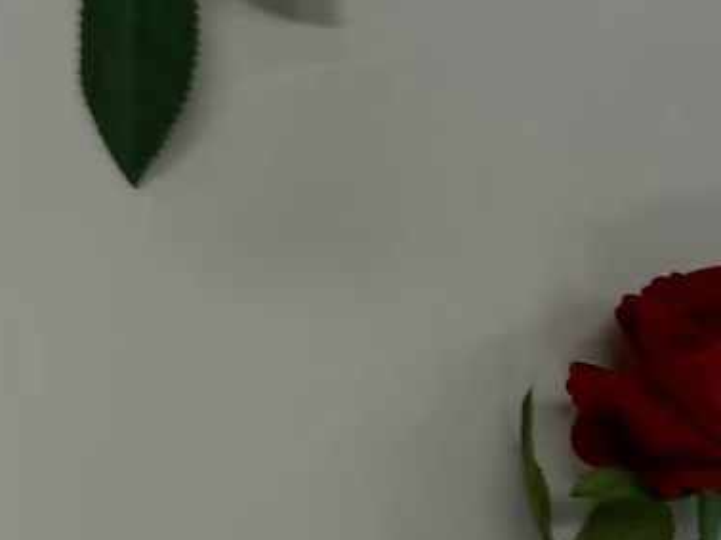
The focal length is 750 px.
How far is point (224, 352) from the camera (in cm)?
24.8
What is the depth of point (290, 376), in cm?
25.1
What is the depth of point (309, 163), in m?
0.248
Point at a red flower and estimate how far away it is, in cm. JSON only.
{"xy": [672, 348], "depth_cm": 23.0}
